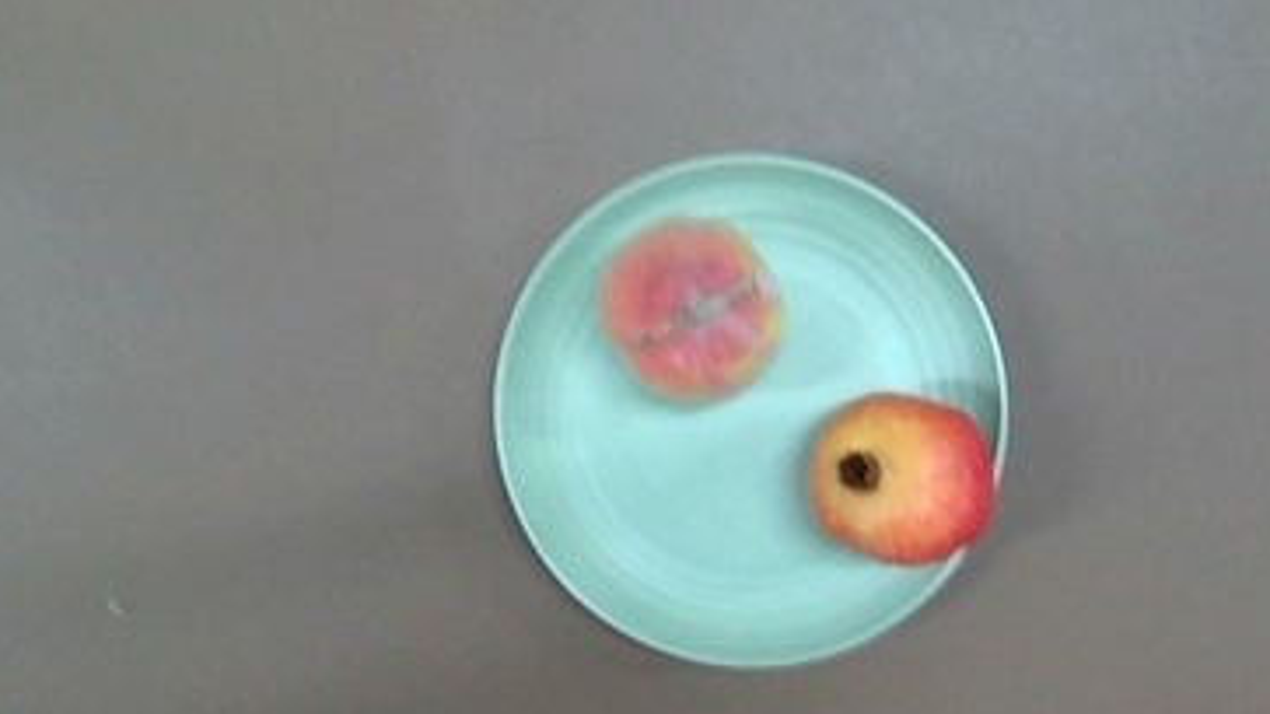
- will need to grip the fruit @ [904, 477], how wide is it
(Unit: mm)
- Best guess: 77 millimeters.
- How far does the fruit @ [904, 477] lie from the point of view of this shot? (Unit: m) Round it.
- It's about 0.55 meters away.
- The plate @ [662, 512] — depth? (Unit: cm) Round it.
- About 62 centimeters from the camera.
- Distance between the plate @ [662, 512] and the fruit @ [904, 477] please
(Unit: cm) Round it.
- Roughly 13 centimeters in a straight line.
